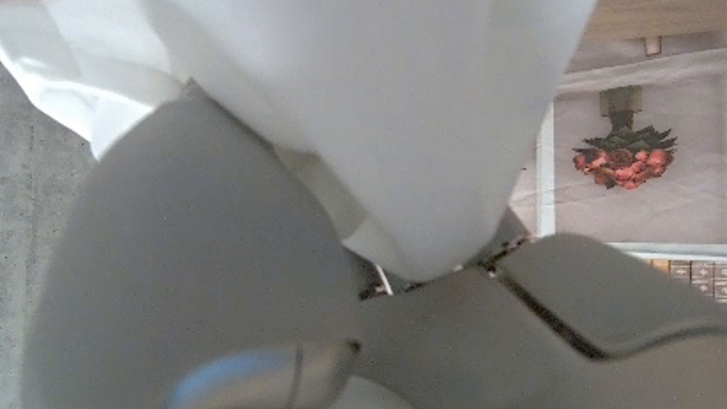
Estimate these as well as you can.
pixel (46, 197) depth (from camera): 0.79 m
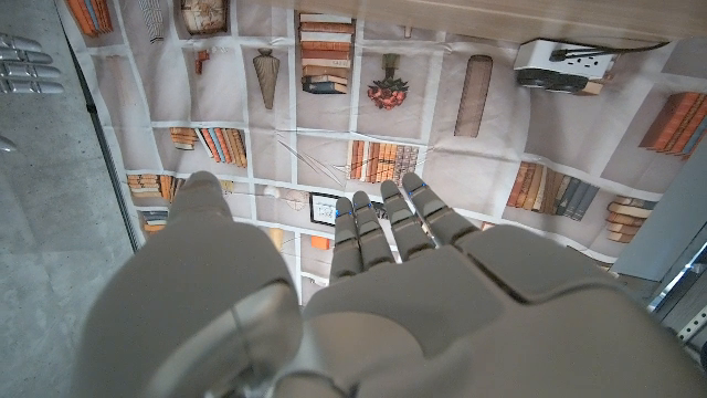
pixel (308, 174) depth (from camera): 0.73 m
